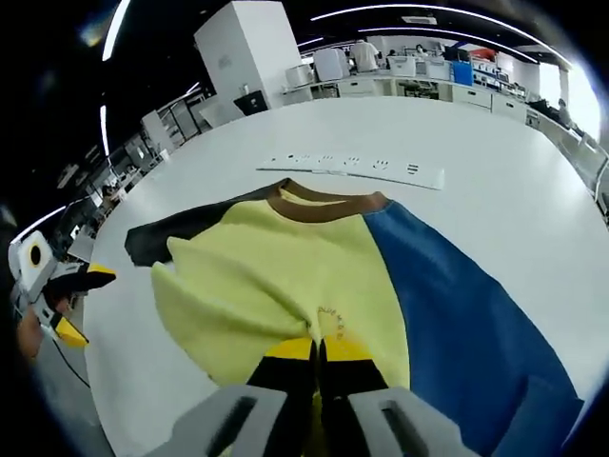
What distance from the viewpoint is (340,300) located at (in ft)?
0.448

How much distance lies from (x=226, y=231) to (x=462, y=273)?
238 millimetres

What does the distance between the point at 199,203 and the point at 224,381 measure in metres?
0.307

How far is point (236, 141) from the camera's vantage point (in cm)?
54.3

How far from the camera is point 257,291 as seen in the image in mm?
146

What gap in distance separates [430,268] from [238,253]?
171mm

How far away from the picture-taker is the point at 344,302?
0.135m

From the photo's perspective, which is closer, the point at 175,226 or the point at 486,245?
the point at 486,245

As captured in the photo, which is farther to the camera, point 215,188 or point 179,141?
point 179,141

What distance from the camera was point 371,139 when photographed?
296 millimetres

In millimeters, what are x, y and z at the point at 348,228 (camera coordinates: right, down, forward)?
(29, -13, 166)

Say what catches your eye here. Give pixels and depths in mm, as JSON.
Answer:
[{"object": "yellow garment", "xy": [276, 286], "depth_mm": 142}, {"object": "white strip", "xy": [351, 168], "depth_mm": 247}]

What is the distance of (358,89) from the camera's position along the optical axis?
1.557 metres

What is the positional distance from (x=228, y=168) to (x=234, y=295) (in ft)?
1.086

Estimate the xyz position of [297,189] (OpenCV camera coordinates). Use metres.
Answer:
(-0.020, -0.064, 0.234)

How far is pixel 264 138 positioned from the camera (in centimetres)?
45.6

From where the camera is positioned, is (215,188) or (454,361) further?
(215,188)

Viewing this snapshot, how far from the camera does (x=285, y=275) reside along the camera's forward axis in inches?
6.20
